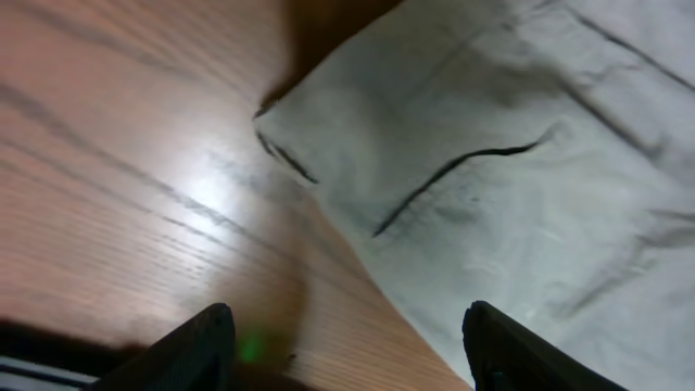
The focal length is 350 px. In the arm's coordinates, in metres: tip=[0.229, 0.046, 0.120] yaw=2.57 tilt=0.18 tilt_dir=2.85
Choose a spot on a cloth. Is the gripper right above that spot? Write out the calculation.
Cloth: at (481, 136)
Going straight down, the gripper lands at: (310, 165)
Gap right in the image ~ 0.112 m
Gap up in the image ~ 0.015 m
Image right, in the arm's axes = (cos(yaw), sin(yaw)) = (cos(2.57), sin(2.57)) = (-0.841, 0.541)
Image up, in the arm's axes = (-sin(yaw), cos(yaw)) = (-0.541, -0.841)
Move = gap right * image right + gap up * image up = 0.112 * (-0.841, 0.541) + 0.015 * (-0.541, -0.841) = (-0.102, 0.048) m
New position = tip + move = (0.229, 0.046) + (-0.102, 0.048) = (0.127, 0.094) m
Distance to move = sqrt((-0.102)**2 + 0.048**2) = 0.113 m
Lined up (within 0.02 m)? 0.113 >= 0.02, so no
